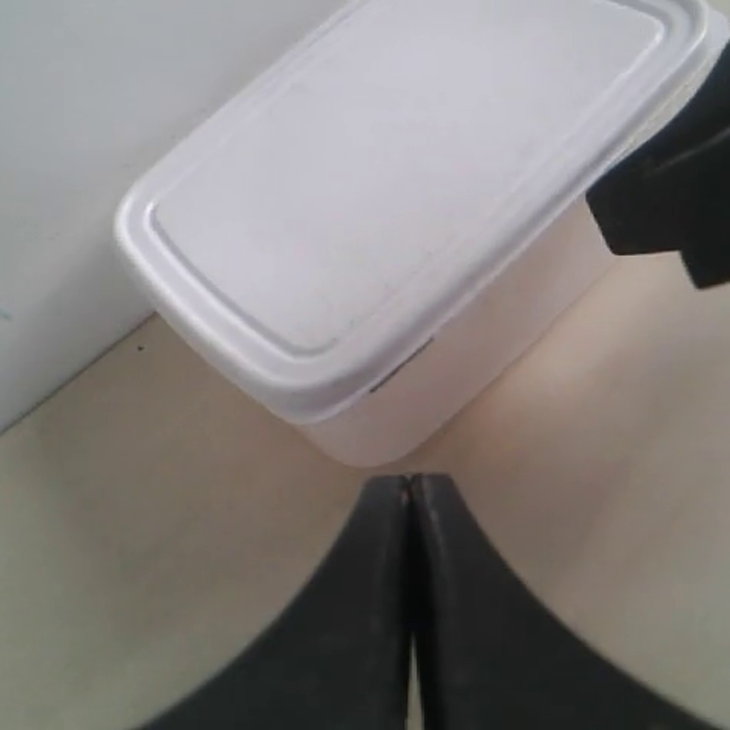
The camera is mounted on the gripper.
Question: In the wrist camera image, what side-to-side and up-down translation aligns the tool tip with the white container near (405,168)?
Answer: 1 mm to the left; 38 mm up

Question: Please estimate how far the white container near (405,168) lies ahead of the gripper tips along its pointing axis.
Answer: 130 mm

